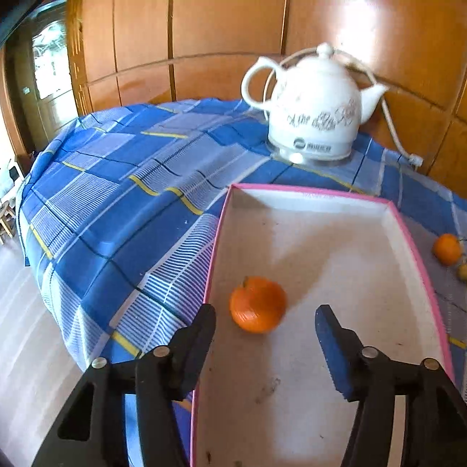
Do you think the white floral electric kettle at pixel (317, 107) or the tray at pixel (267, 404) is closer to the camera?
The tray
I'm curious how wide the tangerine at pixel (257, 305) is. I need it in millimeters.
37 mm
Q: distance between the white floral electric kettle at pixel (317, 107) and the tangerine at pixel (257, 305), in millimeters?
269 mm
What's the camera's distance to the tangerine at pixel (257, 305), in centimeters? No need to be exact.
14 cm
